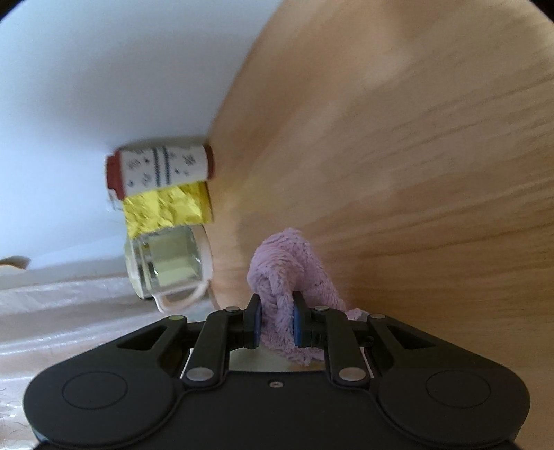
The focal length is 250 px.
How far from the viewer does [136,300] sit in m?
1.028

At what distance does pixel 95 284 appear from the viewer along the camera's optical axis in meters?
0.928

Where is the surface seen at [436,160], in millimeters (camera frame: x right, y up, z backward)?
(82, 42, -108)

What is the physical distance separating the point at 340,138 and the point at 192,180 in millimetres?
321

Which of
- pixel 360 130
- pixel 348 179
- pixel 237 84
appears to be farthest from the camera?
pixel 237 84

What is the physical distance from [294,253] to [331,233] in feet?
0.236

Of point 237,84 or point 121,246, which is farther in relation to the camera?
point 121,246

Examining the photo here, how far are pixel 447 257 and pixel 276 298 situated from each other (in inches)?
3.62

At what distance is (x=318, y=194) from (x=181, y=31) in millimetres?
212

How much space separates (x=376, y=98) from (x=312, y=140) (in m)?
0.071

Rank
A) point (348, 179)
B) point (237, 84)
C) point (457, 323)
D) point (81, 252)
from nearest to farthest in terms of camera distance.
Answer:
point (457, 323) → point (348, 179) → point (237, 84) → point (81, 252)

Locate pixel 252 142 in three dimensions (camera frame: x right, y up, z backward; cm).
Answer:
(-2.5, 11.4, -28.2)

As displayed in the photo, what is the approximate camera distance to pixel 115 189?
34.7cm

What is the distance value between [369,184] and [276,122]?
4.90 inches

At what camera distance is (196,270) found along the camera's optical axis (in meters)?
0.608

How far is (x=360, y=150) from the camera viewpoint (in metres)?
0.152

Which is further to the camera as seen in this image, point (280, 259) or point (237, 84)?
point (237, 84)

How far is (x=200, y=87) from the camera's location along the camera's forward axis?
11.22 inches

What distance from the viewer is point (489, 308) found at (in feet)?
0.306

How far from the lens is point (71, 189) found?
419 mm

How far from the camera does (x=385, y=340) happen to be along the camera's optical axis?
2.81 inches

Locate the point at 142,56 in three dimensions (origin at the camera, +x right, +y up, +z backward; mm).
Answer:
(-139, 195, -192)
